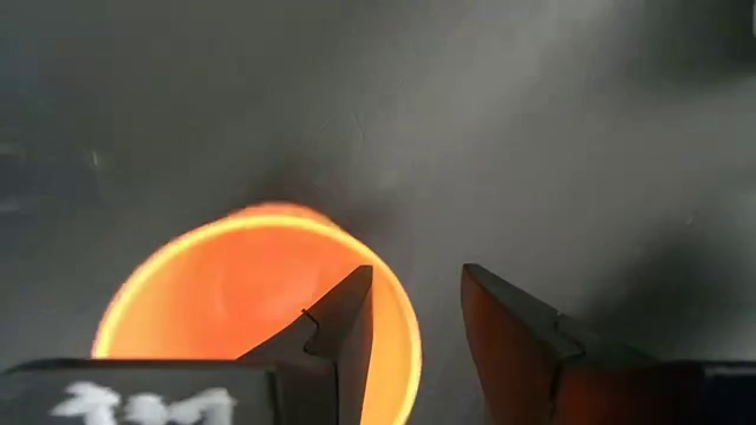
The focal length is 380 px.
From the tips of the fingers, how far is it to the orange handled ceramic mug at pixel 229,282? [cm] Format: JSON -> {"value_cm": 10.0}
